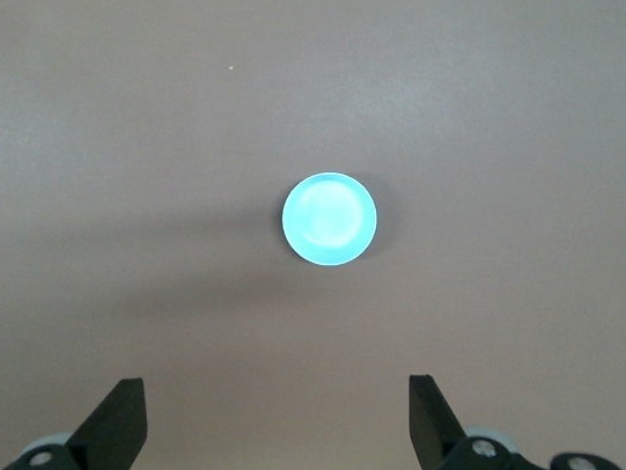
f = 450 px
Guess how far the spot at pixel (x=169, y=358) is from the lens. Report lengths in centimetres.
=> approximately 66.0 centimetres
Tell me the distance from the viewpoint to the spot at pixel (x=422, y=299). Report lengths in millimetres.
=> approximately 635 millimetres
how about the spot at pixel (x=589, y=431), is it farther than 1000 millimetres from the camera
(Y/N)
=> N
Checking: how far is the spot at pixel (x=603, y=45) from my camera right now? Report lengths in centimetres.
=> approximately 56.3 centimetres
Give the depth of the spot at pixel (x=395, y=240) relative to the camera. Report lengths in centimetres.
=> approximately 62.0 centimetres
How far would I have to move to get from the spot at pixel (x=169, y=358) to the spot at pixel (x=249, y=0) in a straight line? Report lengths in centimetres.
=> approximately 50.8 centimetres
